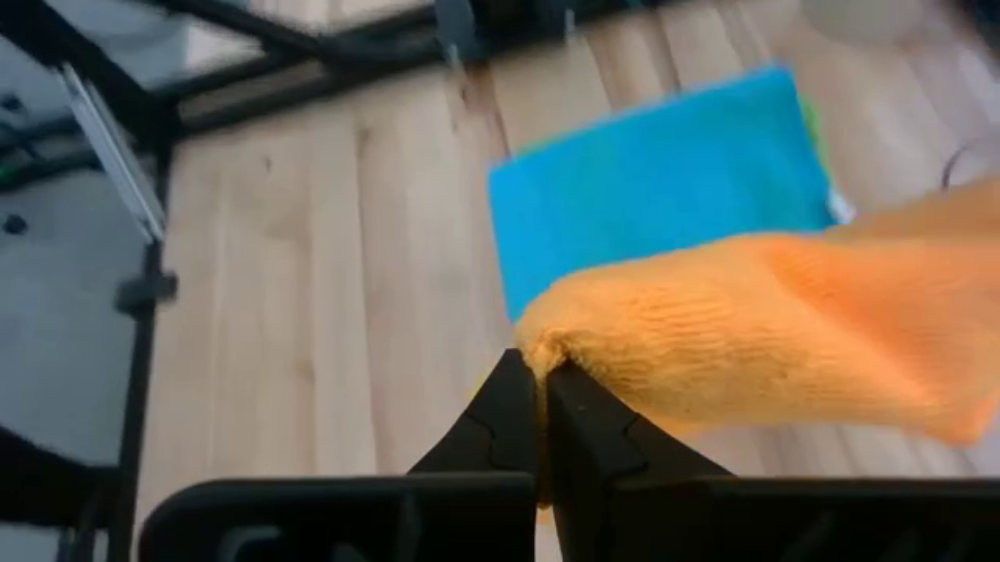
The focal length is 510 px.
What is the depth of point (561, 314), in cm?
10.6
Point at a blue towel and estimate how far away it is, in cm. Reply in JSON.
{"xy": [692, 172], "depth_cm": 30.6}
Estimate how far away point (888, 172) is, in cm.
37.6
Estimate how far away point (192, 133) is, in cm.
53.0
